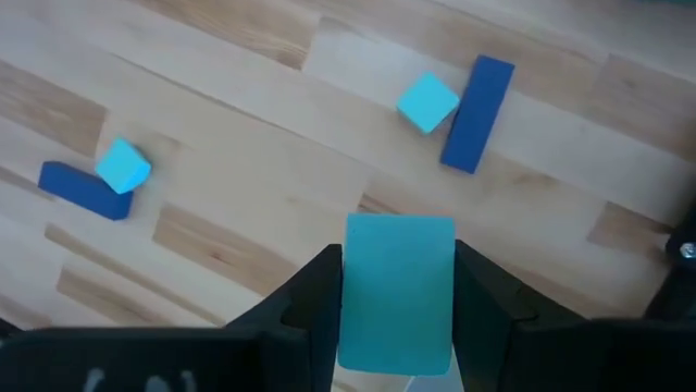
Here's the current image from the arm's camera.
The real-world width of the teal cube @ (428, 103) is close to 1.3 inches.
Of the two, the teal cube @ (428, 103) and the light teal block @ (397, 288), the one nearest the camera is the light teal block.
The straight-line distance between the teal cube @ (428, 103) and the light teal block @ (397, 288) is 6.4 inches.
